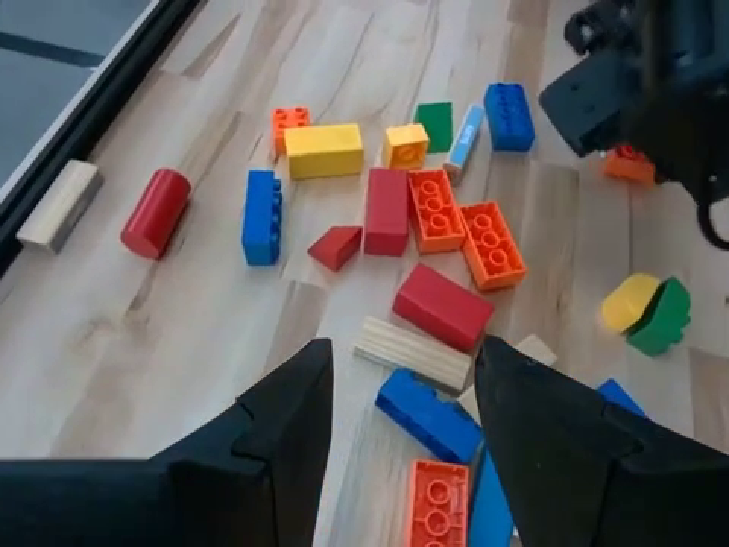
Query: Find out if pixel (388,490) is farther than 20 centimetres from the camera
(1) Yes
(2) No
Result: 1
